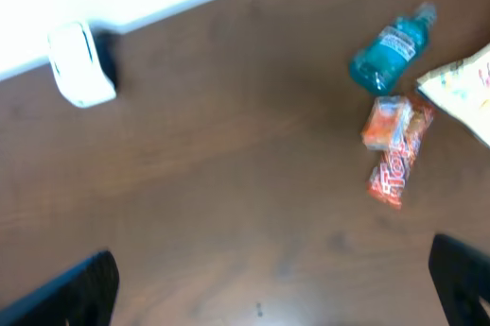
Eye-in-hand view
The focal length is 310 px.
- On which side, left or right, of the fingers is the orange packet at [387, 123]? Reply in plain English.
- Horizontally, the orange packet at [387, 123] is offset from the gripper to the right.
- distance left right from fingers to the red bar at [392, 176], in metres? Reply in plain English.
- The left/right gap between the gripper fingers and the red bar at [392, 176] measures 0.187 metres right.
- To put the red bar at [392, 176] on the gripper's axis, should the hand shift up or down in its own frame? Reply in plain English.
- In the gripper's own frame, the vertical direction toward the red bar at [392, 176] is down.
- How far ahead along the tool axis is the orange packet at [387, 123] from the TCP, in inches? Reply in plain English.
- Looking down the gripper's axis, the fingertips are behind the orange packet at [387, 123] by 14.6 inches.
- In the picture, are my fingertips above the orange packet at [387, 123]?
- No.
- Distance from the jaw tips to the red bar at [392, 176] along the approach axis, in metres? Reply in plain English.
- The forward distance from the fingertips along the tool axis to the red bar at [392, 176] is 0.329 metres.
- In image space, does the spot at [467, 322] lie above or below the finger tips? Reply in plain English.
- The spot at [467, 322] appears below the finger tips in the shot.
